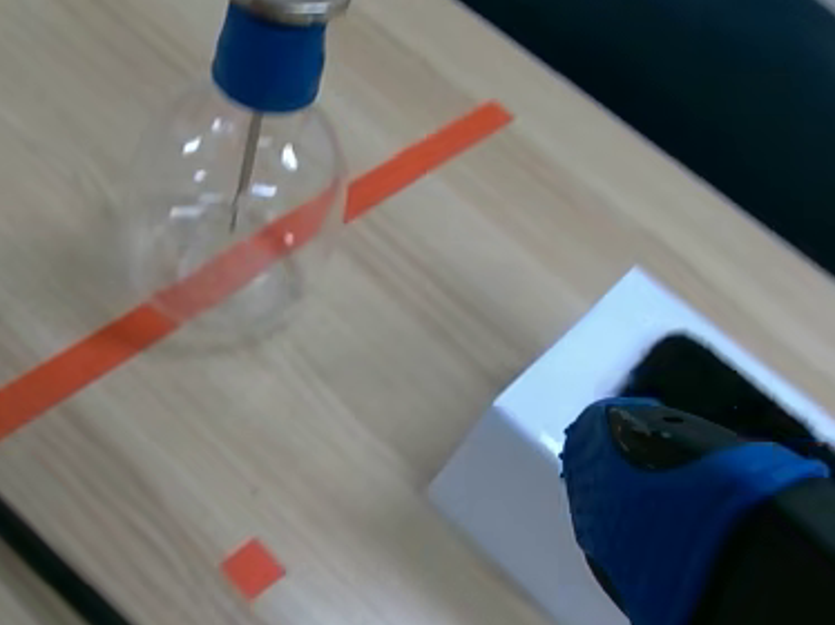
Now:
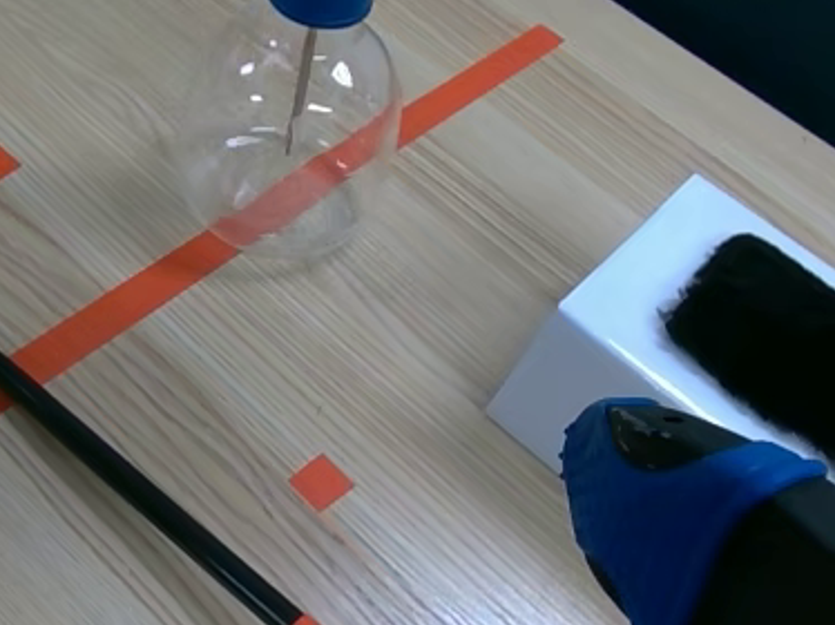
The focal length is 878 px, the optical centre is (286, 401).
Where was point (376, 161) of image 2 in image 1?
[321, 238]
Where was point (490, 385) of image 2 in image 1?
[429, 468]
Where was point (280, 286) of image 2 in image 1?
[220, 362]
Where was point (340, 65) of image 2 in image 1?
[285, 148]
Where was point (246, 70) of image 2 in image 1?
[192, 147]
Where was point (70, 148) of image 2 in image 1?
[12, 211]
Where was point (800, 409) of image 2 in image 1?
hidden
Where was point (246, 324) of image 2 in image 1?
[183, 400]
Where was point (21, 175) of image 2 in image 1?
out of view
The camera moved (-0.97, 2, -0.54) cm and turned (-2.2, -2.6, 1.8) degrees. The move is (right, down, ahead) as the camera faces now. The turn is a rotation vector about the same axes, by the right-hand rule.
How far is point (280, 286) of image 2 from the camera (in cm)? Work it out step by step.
Same point in image 1: (220, 362)
Lens distortion: small
Corrected for the turn = (220, 362) rotated by (2.2, 2.6, -1.8) degrees = (258, 330)
Shift in y = 330 − 286 = 44 px
Pixels from centre = 330 − 401 = -71 px
Depth = (focal length × move down − pixels from centre × move ahead) / shift = (878 × 2 − (-71) × (-0.54)) / 44 = (1756 − 38.34) / 44 = 1717.66 / 44 = 39.0 cm
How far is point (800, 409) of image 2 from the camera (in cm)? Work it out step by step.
Same point in image 1: hidden, so can't triangulate
Estimated depth ≈ 29.9 cm
